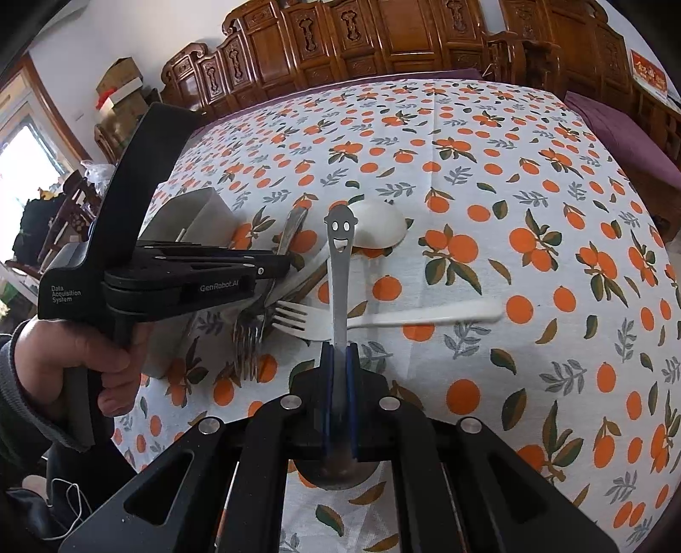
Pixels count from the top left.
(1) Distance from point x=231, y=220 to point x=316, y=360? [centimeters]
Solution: 18.9
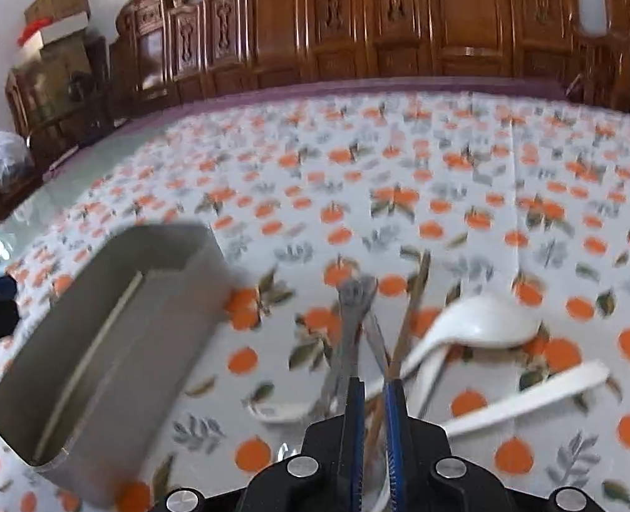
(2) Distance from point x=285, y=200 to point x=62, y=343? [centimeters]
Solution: 25.4
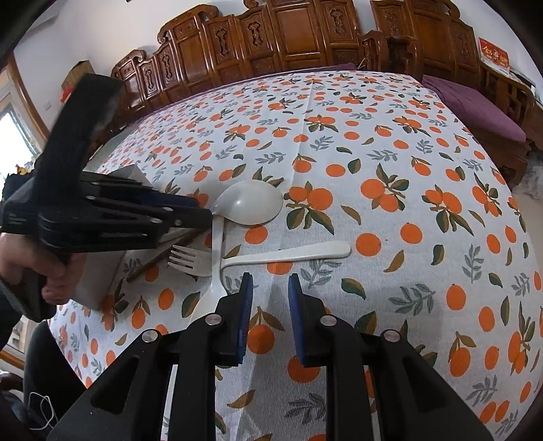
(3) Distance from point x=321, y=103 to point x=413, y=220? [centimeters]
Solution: 27.7
